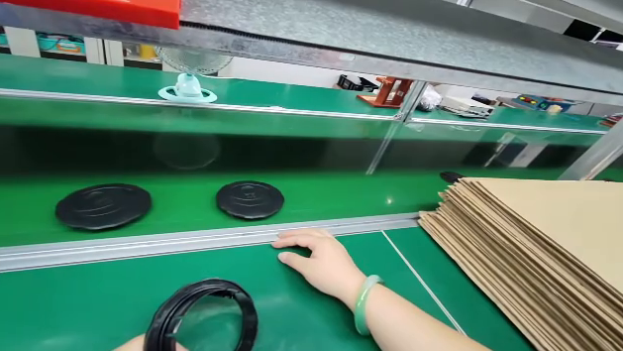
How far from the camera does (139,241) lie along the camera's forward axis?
17.96 inches

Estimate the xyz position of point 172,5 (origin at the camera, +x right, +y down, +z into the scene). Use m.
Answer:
(-0.105, -0.169, 0.214)

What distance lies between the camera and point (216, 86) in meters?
2.681

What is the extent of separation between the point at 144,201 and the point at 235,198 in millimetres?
141

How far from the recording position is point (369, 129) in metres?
1.480

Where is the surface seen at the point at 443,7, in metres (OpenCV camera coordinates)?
(0.254, -0.423, 0.541)

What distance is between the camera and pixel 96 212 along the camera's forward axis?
0.466m

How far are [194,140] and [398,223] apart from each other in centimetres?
76.1

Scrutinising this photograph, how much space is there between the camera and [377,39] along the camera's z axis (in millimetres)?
392

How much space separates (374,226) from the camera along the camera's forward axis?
62.2 cm

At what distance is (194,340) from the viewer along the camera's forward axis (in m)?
0.365

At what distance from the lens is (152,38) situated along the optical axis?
0.820 ft

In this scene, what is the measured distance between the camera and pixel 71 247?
417mm

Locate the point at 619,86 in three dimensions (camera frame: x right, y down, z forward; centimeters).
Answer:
(66.7, -25.3, 63.8)
